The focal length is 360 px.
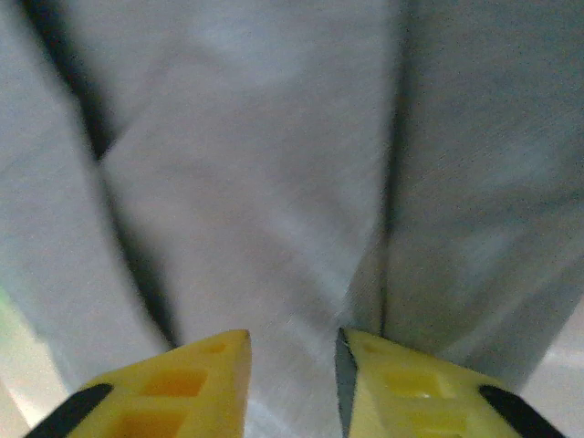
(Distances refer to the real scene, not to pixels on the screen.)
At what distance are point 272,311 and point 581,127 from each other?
98 millimetres

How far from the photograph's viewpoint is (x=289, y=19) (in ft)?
0.271

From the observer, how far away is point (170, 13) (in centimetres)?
10.0

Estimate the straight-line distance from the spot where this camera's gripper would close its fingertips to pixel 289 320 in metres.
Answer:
0.027

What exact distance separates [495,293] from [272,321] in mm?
72

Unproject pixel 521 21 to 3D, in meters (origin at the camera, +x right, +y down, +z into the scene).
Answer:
(0.040, -0.034, 0.061)

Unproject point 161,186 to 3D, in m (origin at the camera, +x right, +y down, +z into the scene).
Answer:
(-0.047, -0.012, 0.132)

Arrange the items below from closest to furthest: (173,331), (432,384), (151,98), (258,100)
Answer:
(432,384) < (258,100) < (151,98) < (173,331)

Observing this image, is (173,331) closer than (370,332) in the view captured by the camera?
No

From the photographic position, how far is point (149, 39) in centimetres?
10.7

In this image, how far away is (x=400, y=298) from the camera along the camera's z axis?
0.306 ft

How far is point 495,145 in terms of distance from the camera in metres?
0.070

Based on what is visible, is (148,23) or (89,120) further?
(89,120)

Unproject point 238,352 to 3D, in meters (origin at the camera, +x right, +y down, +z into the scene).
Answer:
(-0.011, 0.029, 0.078)

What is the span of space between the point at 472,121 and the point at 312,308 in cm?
7.1

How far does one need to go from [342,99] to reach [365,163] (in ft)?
0.052

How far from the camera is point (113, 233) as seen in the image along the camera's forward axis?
0.163m

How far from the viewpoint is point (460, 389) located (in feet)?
0.206

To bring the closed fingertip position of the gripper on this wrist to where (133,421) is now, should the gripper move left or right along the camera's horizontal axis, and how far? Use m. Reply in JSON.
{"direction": "left", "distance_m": 0.028}

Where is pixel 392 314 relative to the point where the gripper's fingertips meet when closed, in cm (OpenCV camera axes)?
(2.6, -0.8, 0.2)

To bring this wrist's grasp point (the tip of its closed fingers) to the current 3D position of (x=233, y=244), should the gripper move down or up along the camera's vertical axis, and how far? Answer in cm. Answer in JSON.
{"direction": "up", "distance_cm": 2.5}

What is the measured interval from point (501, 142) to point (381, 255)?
1.48 inches

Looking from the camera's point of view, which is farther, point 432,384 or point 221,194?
point 221,194

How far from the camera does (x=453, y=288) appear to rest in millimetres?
85

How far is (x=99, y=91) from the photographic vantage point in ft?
0.427

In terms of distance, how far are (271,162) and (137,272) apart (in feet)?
0.332

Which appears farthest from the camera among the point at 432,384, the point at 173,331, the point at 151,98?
the point at 173,331
